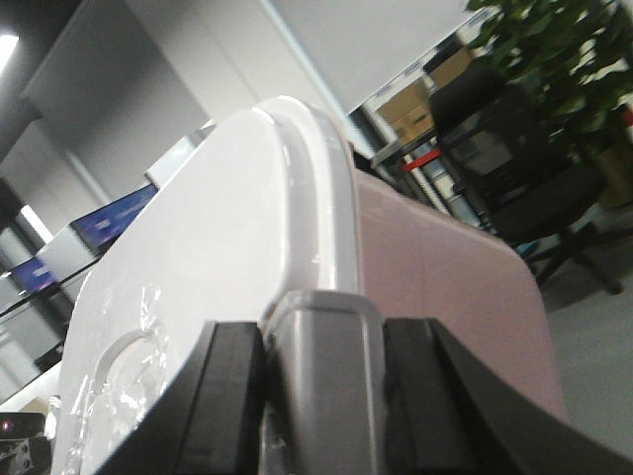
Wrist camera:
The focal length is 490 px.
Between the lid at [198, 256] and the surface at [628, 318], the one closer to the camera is the lid at [198, 256].
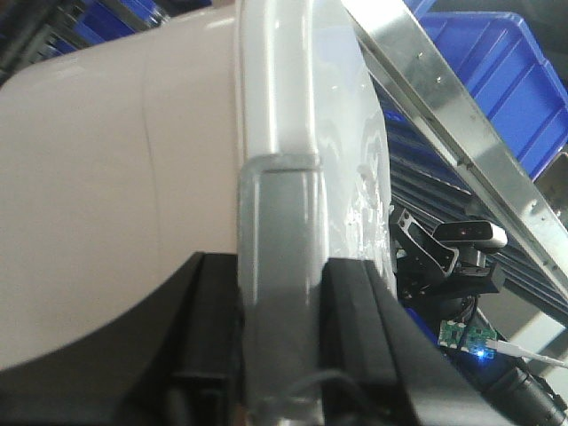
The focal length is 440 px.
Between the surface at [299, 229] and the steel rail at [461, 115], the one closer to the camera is the surface at [299, 229].
